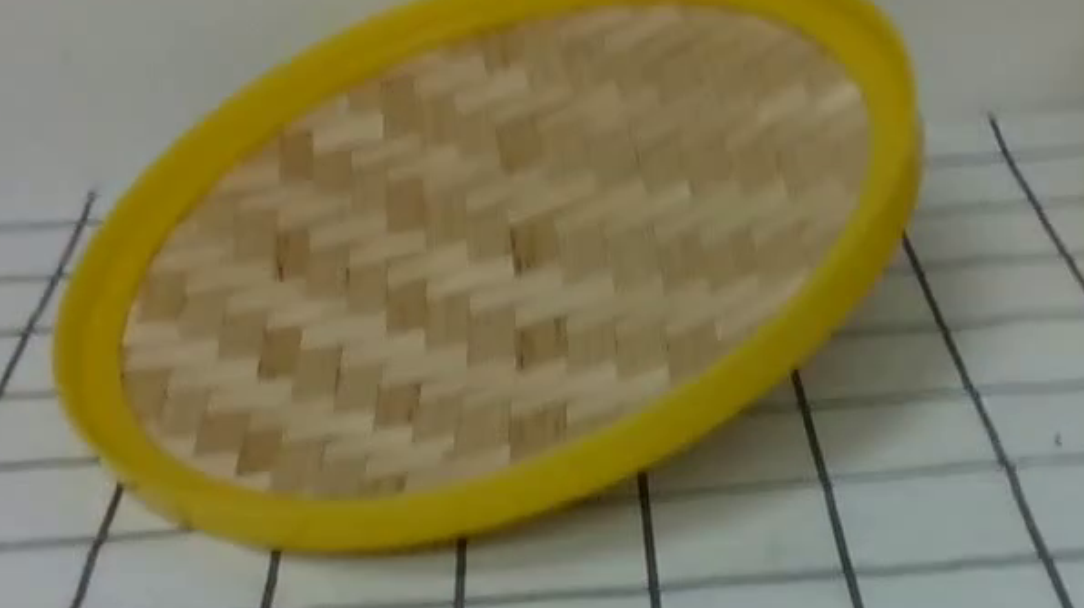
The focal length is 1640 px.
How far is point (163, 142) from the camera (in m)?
0.612
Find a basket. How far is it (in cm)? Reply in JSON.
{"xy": [527, 224], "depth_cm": 51.2}
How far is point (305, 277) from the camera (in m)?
0.517
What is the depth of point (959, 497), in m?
0.423
